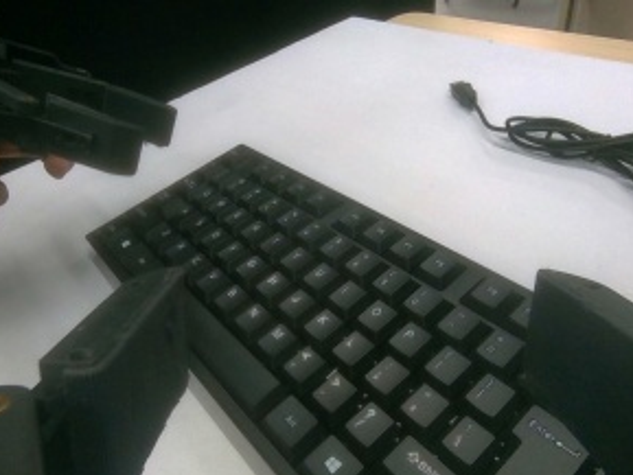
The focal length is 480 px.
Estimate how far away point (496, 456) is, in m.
0.158
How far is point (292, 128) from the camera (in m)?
0.394
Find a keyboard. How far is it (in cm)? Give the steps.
Location: (360, 338)
Endpoints: (276, 471), (510, 283)
Size in the image = sqrt((510 - 276)**2 + (471 - 283)**2) = 300 px
Physical size ~ 12.3 cm
Distance = focal length * physical size / size in the image = 480 * 12.3 / 300 = 19.7 cm
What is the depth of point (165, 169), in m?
0.378
